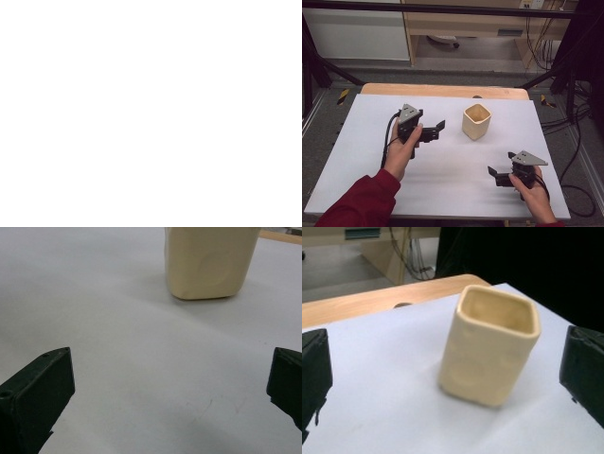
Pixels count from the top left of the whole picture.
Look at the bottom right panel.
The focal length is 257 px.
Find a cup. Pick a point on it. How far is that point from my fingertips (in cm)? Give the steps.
Where the fingertips would meet: pixel (441, 339), depth ≈ 11.4 cm
Cup: pixel (490, 345), depth ≈ 24.3 cm
Ahead = object depth - fingertip depth = 24.3 - 11.4 = 12.9 cm
Right of the fingertips ≈ 5.8 cm
Down from the fingertips ≈ 1.4 cm
Distance = √(ahead² + right² + down²) = √(12.9² + 5.8² + 1.4²) = 14.2 cm
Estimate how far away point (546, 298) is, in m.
1.15
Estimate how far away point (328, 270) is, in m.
1.82
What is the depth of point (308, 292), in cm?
155.7
